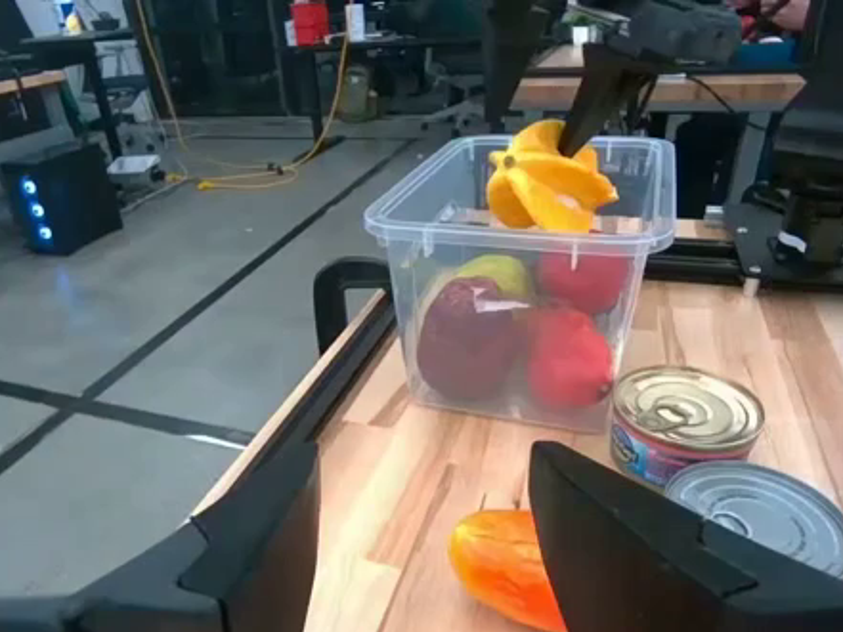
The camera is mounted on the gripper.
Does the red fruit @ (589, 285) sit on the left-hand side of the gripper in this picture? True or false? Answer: false
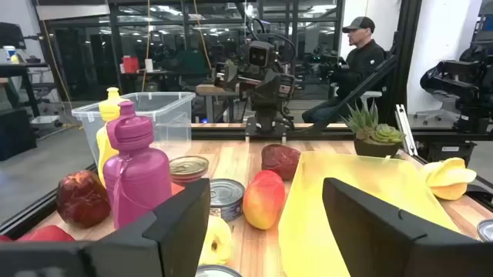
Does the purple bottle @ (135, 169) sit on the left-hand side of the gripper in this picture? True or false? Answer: true
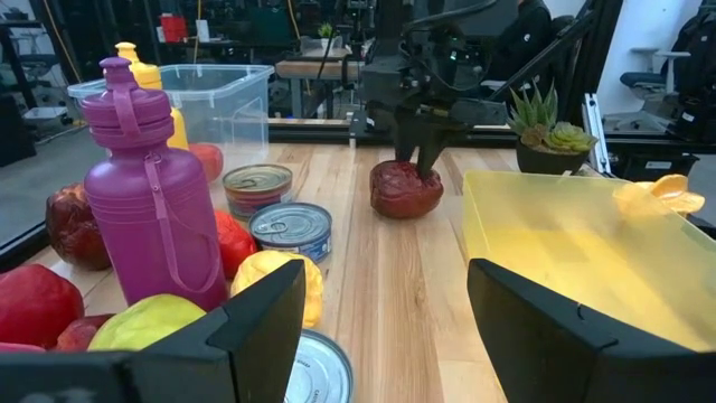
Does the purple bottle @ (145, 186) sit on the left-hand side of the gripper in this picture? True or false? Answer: true
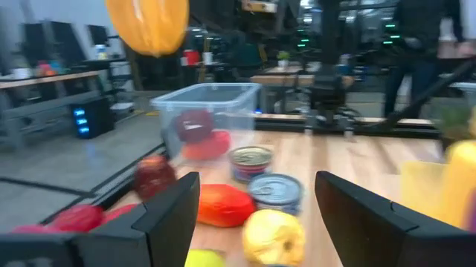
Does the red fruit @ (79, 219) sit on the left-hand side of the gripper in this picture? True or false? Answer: true
